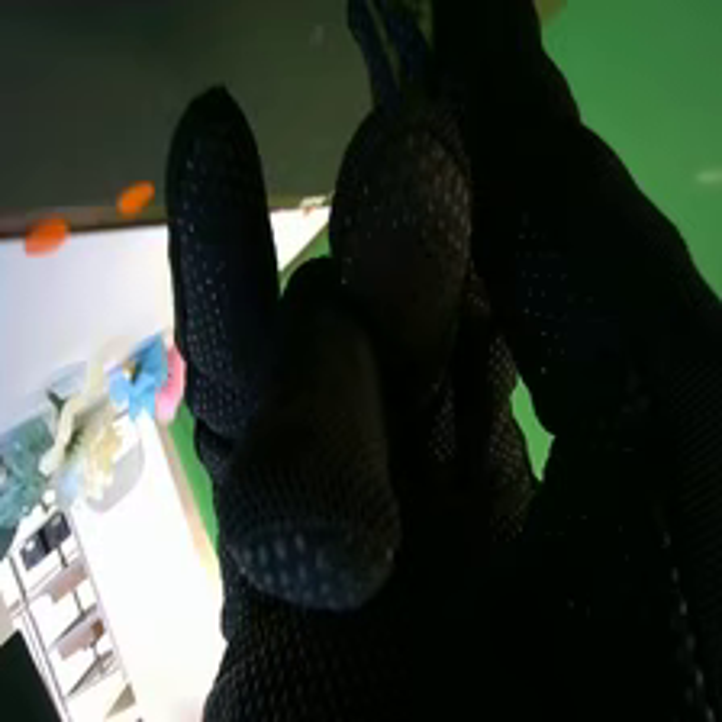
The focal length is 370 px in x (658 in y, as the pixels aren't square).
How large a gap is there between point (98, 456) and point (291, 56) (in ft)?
0.95

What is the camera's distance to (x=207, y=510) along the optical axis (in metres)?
1.04

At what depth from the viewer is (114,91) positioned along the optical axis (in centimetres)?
10.2

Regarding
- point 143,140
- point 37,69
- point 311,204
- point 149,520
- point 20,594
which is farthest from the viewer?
point 20,594

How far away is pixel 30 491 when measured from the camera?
0.820ft

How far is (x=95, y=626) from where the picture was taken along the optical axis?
4.14 m

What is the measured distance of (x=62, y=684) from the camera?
4.37 meters

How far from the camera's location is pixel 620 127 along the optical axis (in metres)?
0.66

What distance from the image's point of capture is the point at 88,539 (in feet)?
10.56

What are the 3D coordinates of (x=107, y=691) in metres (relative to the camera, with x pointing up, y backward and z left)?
(-2.255, -4.332, 3.081)

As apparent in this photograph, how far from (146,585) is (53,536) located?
76.62 inches

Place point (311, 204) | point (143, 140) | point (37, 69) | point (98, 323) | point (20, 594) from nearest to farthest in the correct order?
point (37, 69)
point (143, 140)
point (98, 323)
point (311, 204)
point (20, 594)

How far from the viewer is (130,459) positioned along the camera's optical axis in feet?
9.51

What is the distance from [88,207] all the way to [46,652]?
19.359 feet

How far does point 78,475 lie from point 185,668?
3.50m

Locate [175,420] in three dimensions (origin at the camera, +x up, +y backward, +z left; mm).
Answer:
(-100, -1025, 534)

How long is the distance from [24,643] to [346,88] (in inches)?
35.77

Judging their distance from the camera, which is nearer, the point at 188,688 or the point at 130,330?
the point at 130,330

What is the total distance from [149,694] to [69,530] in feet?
5.70

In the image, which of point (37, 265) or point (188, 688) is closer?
point (37, 265)

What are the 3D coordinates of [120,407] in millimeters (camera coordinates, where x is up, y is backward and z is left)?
(-26, -328, 221)

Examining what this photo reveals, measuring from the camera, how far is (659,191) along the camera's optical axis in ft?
2.13

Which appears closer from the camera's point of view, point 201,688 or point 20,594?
point 201,688
